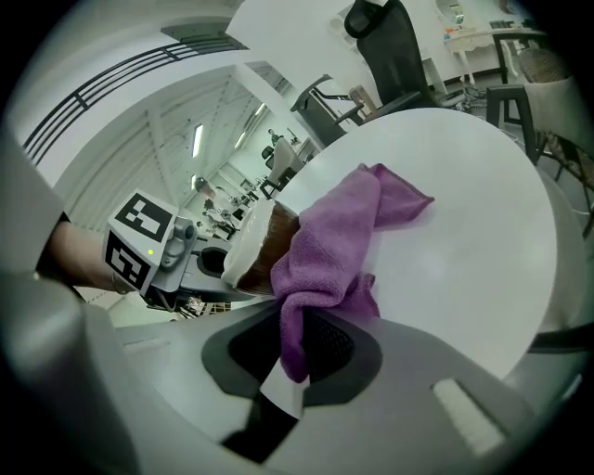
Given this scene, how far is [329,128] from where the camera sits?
5.460ft

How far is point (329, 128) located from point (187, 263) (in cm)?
218.9

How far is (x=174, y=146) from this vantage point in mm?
2252

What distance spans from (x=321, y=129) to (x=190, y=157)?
146.29 inches

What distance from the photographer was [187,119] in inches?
76.76

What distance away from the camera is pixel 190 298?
0.144 m

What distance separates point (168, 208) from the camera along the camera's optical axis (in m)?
0.141

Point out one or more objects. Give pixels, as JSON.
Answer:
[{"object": "cloth", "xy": [324, 250]}]

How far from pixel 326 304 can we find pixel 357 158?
246mm

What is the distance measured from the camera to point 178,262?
13.8 cm

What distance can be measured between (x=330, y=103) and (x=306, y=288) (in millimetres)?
2191

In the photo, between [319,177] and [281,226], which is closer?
[281,226]

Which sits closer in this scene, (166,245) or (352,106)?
(166,245)

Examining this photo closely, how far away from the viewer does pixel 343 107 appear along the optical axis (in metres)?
1.424

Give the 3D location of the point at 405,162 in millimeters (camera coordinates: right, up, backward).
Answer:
(133, 86, -139)

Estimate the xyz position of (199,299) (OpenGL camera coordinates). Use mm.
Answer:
(-124, -85, -151)

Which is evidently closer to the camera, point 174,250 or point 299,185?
point 174,250

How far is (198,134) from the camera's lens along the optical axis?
2305 millimetres
